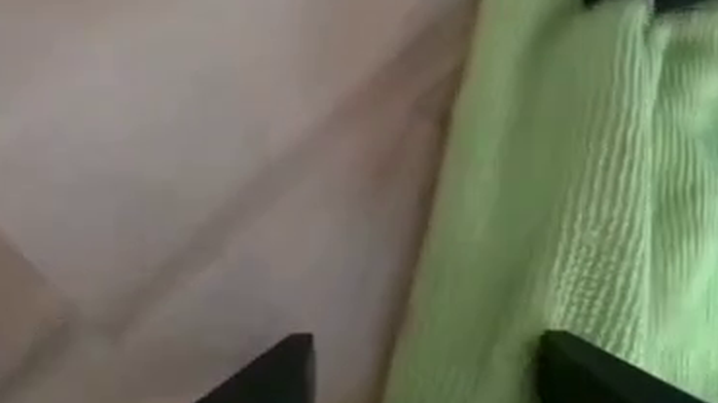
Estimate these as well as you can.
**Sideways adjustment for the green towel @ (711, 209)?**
6.3 centimetres right.

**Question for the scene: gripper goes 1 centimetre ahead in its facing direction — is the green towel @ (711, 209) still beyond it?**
Yep.

